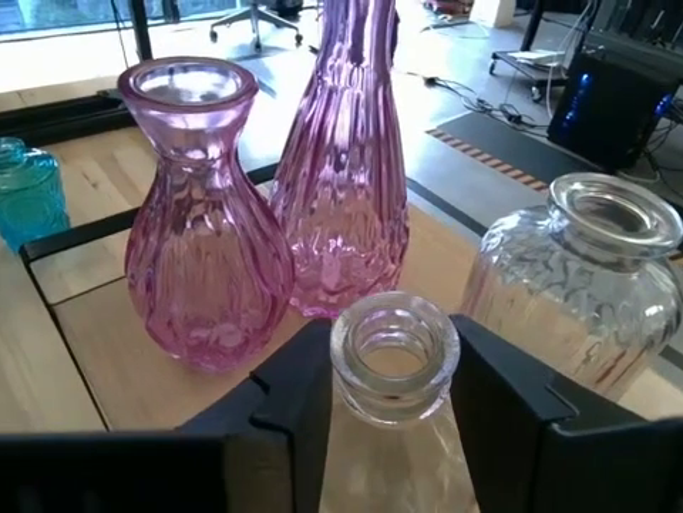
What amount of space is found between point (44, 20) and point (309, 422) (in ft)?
12.81

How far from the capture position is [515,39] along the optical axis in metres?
4.05

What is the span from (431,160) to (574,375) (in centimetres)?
229.8

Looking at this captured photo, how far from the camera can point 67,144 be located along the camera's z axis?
580 millimetres

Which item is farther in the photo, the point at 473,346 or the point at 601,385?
the point at 601,385

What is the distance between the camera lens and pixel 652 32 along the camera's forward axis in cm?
241.5

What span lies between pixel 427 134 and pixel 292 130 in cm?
248.3

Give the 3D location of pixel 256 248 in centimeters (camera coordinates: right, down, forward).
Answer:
(-2.9, -0.3, 16.0)

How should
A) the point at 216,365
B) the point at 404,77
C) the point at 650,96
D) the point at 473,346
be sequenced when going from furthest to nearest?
the point at 404,77
the point at 650,96
the point at 216,365
the point at 473,346

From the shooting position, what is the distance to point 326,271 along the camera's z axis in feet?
0.66

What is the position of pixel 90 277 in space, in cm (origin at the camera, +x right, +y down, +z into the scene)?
(-22.6, 1.9, 41.6)

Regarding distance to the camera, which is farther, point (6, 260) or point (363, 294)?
point (6, 260)

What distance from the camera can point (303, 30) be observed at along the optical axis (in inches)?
132.55

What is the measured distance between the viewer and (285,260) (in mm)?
173

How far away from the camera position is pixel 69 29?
3125 mm

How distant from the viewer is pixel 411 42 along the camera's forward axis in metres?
3.73

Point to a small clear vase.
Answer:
(392,355)

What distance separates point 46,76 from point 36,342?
2794 millimetres

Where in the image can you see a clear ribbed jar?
(582, 285)
